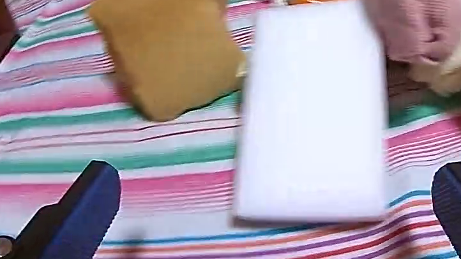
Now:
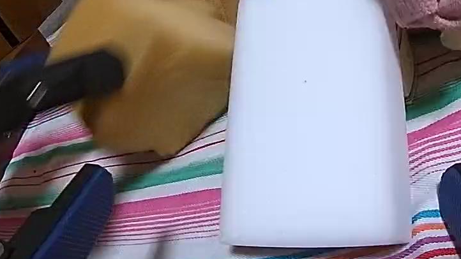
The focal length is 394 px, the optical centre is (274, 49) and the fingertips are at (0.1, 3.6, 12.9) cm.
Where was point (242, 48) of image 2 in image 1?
[261, 60]
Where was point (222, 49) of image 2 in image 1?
[209, 48]
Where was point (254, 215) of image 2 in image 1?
[264, 194]
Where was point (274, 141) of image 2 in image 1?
[290, 137]
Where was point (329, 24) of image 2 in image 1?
[338, 50]
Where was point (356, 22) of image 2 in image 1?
[359, 51]
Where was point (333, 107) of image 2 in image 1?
[340, 114]
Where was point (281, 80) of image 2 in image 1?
[295, 89]
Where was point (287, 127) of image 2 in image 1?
[301, 127]
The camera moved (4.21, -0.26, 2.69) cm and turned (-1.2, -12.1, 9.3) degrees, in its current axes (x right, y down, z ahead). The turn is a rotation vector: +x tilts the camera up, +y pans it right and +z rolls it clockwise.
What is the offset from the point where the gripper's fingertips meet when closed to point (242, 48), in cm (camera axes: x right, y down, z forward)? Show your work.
Same point in image 1: (261, 60)
Lens distortion: small
Without the rotation = (261, 60) rotated by (1.2, 12.1, -9.3) degrees = (346, 47)
Shift in x = 346 - 242 = 104 px
Pixels from centre = 346 - 274 = 72 px
Depth = (focal length · move right - pixels from centre · move ahead) / shift = (394 · 4.21 - 72 · 2.69) / 104 = (1658.74 - 193.68) / 104 = 1465.06 / 104 = 14.1 cm
Right of the camera = (x - centre x) · depth / focal length = (242 - 274) · 14.1 / 394 = -1.1 cm
Down from the camera = (y - centre y) · depth / focal length = (48 - 49) · 14.1 / 394 = 0.0 cm
Offset = (right, down, depth) - fingertips = (-1.1, 0.0, 14.1) - (0.1, 3.6, 12.9) = (-1.2, -3.6, 1.2) cm
Would closing now pinch that exact spot? no
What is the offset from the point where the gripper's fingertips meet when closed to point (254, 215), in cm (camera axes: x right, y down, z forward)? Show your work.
Same point in image 1: (264, 194)
Lens distortion: large, but it has little effect on this depth
Without the rotation = (264, 194) rotated by (1.2, 12.1, -9.3) degrees = (371, 181)
Shift in x = 371 - 254 = 117 px
Pixels from centre = 371 - 274 = 97 px
Depth = (focal length · move right - pixels from centre · move ahead) / shift = (394 · 4.21 - 97 · 2.69) / 117 = (1658.74 - 260.93) / 117 = 1397.81 / 117 = 11.9 cm
Right of the camera ≈ -0.6 cm
Down from the camera ≈ 5.4 cm
Offset = (right, down, depth) - fingertips = (-0.6, 5.4, 11.9) - (0.1, 3.6, 12.9) = (-0.7, 1.8, -1.0) cm
Would closing now pinch that exact spot? maybe
